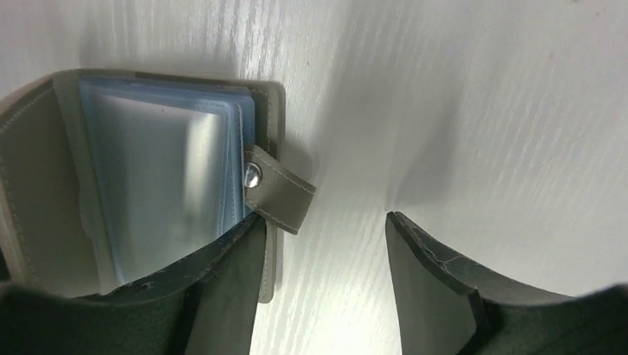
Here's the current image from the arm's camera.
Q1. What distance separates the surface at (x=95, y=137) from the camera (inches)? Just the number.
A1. 5.5

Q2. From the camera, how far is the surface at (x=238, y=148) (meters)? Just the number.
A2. 0.135

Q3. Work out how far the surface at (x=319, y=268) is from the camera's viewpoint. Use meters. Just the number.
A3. 0.176

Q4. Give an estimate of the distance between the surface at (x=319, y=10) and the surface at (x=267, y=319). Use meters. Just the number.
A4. 0.151

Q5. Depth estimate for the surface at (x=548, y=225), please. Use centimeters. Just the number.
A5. 15.0

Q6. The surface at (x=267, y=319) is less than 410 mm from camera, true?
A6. yes

